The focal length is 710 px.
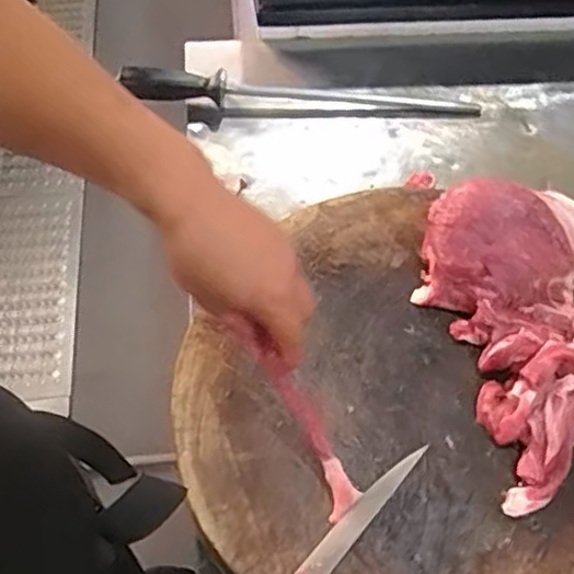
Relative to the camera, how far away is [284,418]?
0.505 meters

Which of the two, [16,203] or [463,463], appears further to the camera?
[16,203]

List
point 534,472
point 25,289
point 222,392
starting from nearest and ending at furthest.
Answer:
point 534,472 < point 222,392 < point 25,289

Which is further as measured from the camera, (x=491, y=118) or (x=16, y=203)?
(x=16, y=203)

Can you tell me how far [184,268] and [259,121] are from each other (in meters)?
0.375

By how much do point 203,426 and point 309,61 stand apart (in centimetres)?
50.1

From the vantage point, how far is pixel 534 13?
815 mm

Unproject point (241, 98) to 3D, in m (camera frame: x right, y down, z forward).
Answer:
(-0.048, -0.201, 0.771)

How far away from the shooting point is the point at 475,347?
531 millimetres

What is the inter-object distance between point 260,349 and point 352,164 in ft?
1.124

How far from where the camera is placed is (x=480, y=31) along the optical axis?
825 millimetres

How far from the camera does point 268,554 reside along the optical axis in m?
0.453

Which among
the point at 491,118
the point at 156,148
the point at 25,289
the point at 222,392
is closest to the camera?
the point at 156,148

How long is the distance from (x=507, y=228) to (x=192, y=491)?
29.6cm

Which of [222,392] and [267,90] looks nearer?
[222,392]

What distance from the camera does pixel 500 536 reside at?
0.455 m

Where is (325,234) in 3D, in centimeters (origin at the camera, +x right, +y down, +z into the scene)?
(3.3, -4.3, 59.7)

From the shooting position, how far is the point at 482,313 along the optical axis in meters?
0.524

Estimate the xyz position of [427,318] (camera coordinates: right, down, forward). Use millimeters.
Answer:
(109, 24, 551)

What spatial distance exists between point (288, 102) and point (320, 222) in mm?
227

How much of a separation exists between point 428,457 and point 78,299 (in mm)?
1080

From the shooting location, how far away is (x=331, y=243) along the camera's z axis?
1.948 ft

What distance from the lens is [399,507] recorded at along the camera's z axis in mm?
468
